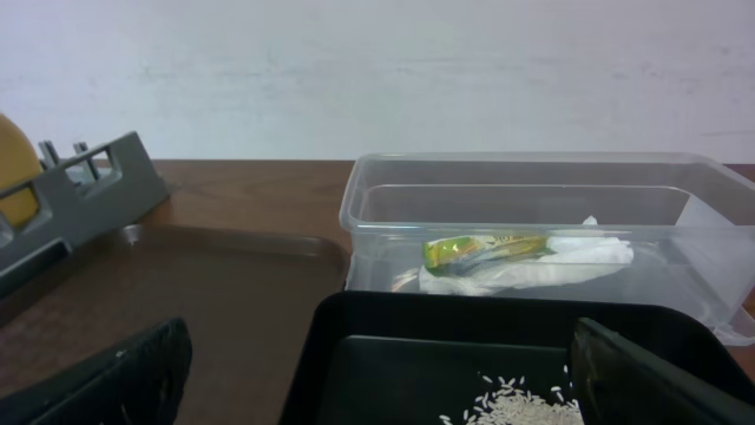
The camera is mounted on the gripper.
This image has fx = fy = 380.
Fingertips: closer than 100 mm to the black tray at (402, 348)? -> No
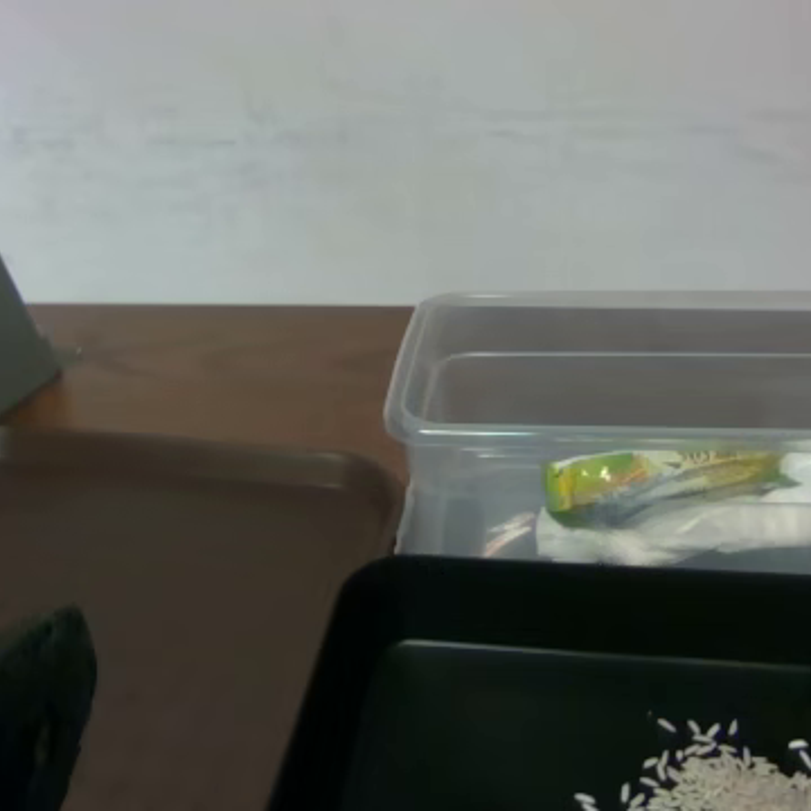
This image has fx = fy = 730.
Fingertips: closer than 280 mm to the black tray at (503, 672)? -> Yes
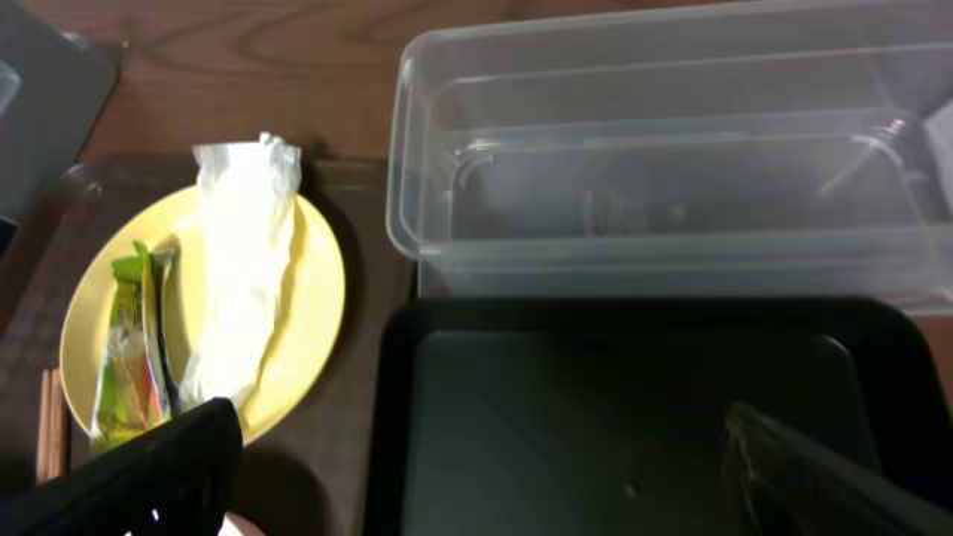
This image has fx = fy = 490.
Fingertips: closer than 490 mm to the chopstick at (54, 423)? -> Yes
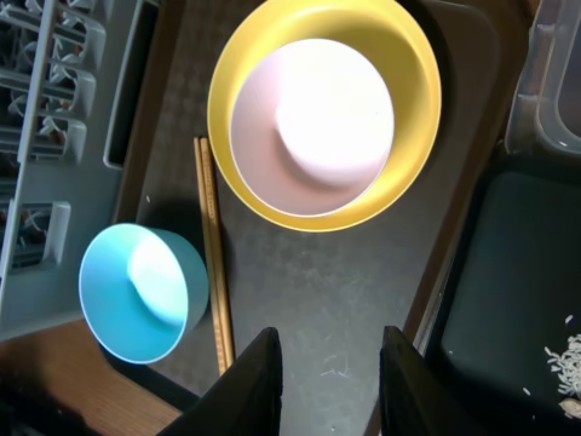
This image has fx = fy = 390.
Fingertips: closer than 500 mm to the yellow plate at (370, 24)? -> Yes
